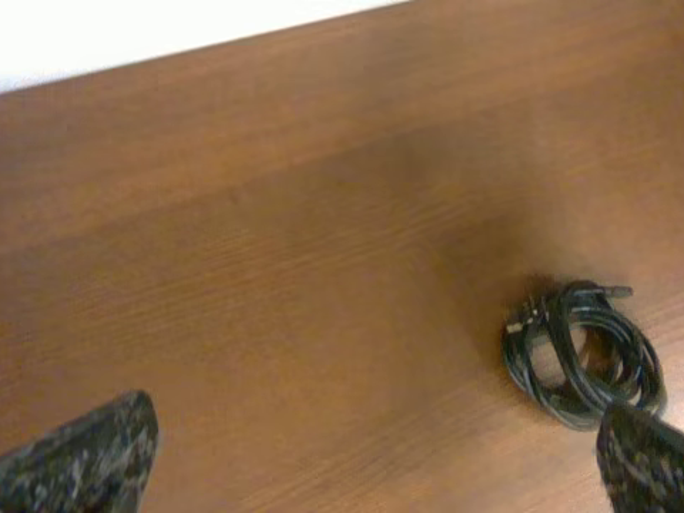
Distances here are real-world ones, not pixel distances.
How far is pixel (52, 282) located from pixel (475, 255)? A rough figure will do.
A straight line from pixel (52, 282) to pixel (475, 255) would be 14 in long.
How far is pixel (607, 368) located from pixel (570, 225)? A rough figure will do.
A straight line from pixel (607, 368) to pixel (570, 225) would be 5 in long.
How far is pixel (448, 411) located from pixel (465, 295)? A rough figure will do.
A straight line from pixel (448, 411) to pixel (465, 295) would be 4 in long.
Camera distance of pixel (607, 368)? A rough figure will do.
From where the picture was taken, pixel (607, 368) is about 15 in away.
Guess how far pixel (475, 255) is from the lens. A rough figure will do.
Pixel (475, 255) has a depth from the camera of 16 in.
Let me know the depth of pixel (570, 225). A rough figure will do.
Pixel (570, 225) appears at a camera distance of 16 in.
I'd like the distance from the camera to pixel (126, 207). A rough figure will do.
Pixel (126, 207) appears at a camera distance of 16 in.
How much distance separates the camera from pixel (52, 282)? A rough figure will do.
Pixel (52, 282) sits 15 in from the camera.
